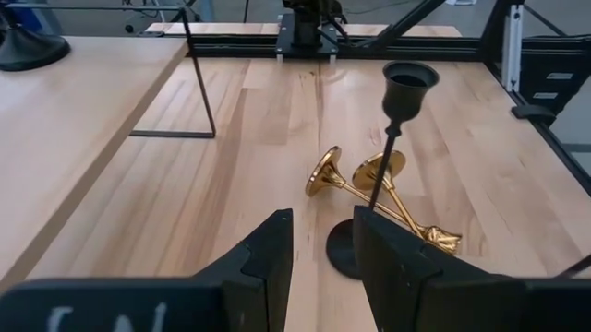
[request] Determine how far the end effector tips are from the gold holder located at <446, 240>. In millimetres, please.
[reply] 233 mm
